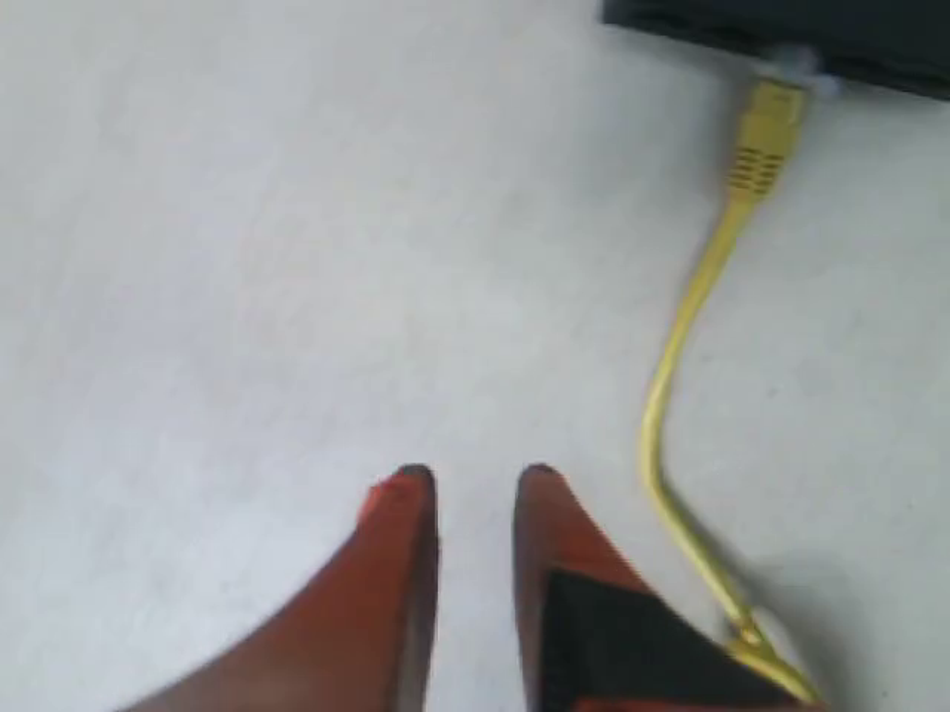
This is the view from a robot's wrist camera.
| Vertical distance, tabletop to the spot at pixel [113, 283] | 0 mm. |
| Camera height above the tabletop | 184 mm. |
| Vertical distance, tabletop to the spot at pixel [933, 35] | 19 mm. |
